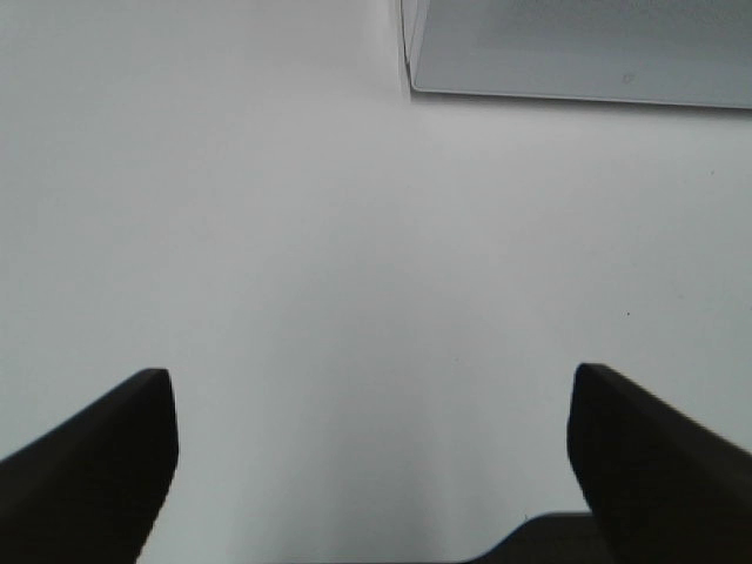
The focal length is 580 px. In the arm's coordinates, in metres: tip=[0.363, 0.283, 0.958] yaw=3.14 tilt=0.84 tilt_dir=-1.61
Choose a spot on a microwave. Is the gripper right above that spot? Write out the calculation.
Microwave: pixel (577, 47)
Going straight down, the gripper lands at: (345, 500)
Offset right in the image ≈ 0.157 m
Offset up in the image ≈ 0.298 m
Image right, in the arm's axes = (cos(yaw), sin(yaw)) = (cos(3.14), sin(3.14)) = (-1.000, 0.002)
Image up, in the arm's axes = (-sin(yaw), cos(yaw)) = (-0.002, -1.000)
Move = offset right * image right + offset up * image up = 0.157 * (-1.000, 0.002) + 0.298 * (-0.002, -1.000) = (-0.158, -0.298) m
Target = tip + move = (0.363, 0.283) + (-0.158, -0.298) = (0.205, -0.015) m
Length of the move = sqrt((-0.158)^2 + (-0.298)^2) = 0.337 m
Lined up (within 0.02 m)? 0.337 >= 0.02, so no
